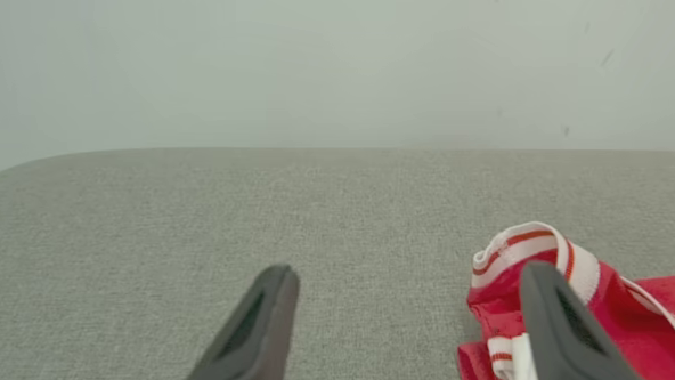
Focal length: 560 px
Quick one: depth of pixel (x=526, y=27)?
637 mm

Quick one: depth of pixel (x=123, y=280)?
300 mm

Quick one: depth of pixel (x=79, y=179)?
415 mm

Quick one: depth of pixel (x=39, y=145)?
735 mm

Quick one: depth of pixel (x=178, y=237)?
329 mm

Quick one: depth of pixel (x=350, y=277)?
285 mm

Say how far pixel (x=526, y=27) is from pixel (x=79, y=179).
490 mm

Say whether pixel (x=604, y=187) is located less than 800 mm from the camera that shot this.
yes

